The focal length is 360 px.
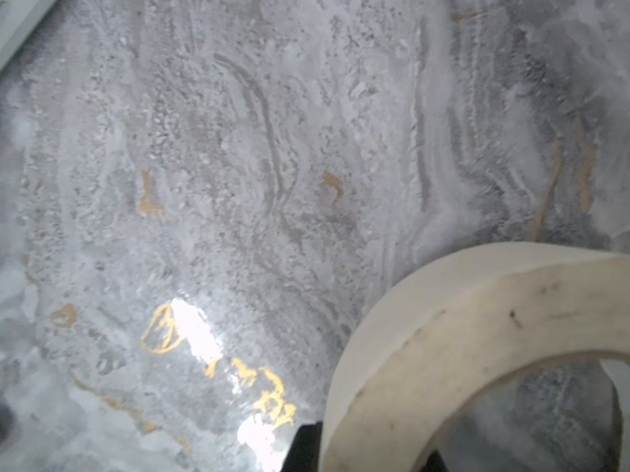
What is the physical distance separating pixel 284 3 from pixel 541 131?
9.4 cm

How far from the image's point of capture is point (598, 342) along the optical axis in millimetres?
63

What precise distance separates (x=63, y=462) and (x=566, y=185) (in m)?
0.19

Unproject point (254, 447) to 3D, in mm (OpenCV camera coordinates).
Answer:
(-20, 68, 123)

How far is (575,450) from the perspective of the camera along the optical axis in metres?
0.11

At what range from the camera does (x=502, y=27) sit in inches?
4.40

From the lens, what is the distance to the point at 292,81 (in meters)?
0.12

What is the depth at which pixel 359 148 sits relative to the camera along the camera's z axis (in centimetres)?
11.9

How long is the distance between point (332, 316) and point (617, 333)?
7.9 cm

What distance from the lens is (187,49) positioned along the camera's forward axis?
0.417 feet

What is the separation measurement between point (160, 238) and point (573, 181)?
14.0 cm

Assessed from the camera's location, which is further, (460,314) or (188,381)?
(188,381)

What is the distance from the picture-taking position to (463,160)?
0.11 meters

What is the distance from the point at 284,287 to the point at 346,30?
0.08 meters

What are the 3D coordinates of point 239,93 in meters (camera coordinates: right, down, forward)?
(-0.024, -0.044, 0.124)

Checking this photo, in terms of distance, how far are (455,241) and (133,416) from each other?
0.12m

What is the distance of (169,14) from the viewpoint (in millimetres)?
128

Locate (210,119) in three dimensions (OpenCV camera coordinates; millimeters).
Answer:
(-33, -36, 126)

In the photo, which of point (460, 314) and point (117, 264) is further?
point (117, 264)

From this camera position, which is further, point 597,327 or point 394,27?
point 394,27

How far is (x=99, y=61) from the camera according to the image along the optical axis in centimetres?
13.1
